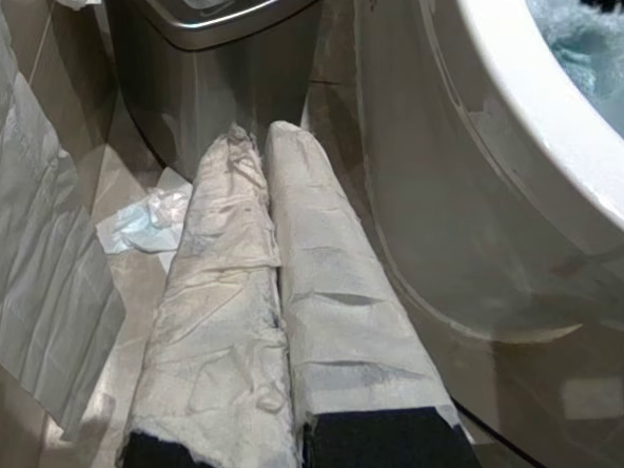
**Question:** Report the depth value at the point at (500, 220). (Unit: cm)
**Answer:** The camera is 50.1cm from the point at (500, 220).

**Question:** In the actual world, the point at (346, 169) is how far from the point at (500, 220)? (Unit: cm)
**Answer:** About 40.5cm, straight-line.

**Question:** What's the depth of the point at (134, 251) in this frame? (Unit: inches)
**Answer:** I'd estimate 30.9in.

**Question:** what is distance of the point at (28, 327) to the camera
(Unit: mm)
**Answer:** That's 308mm.

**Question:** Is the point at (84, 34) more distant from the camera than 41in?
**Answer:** Nope

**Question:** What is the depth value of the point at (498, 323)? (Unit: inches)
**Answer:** I'd estimate 28.7in.

